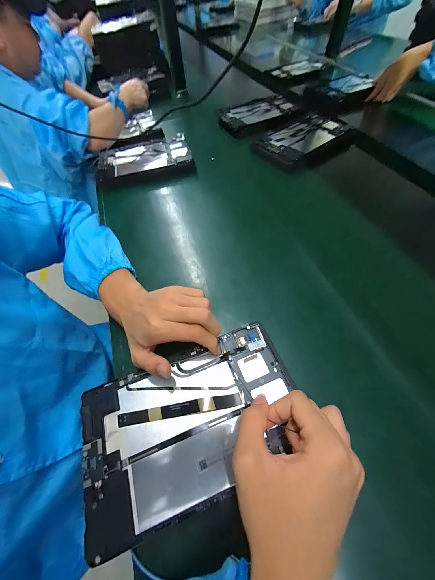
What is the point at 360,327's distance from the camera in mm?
310

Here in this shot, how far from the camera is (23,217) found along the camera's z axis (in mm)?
258

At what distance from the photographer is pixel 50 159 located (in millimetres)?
495

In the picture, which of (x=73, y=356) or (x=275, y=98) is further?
(x=275, y=98)

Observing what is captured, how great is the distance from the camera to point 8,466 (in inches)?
6.94

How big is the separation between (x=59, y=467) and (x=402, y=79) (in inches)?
46.06

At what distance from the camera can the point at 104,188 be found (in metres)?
0.523

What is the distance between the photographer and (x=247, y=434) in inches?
6.92

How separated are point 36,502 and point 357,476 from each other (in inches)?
10.90

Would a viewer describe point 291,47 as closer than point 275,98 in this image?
No

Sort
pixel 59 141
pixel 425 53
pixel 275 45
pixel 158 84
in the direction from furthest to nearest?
1. pixel 275 45
2. pixel 158 84
3. pixel 425 53
4. pixel 59 141

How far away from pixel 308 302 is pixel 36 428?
14.59 inches

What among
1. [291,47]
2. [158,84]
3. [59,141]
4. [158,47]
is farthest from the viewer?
[291,47]

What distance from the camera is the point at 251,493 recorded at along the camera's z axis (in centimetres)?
15.6

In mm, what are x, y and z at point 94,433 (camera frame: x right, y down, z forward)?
(-139, 162, 238)

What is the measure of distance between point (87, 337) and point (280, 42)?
7.457 feet

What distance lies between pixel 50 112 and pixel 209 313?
0.565m

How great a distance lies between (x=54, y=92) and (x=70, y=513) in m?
0.733

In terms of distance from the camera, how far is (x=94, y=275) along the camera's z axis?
311mm

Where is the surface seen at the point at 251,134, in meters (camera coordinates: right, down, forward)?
(0.099, -0.445, 0.607)

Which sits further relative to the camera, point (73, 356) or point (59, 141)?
point (59, 141)

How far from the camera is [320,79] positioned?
86.6cm

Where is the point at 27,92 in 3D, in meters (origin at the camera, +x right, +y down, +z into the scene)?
(-0.398, -0.416, 0.444)
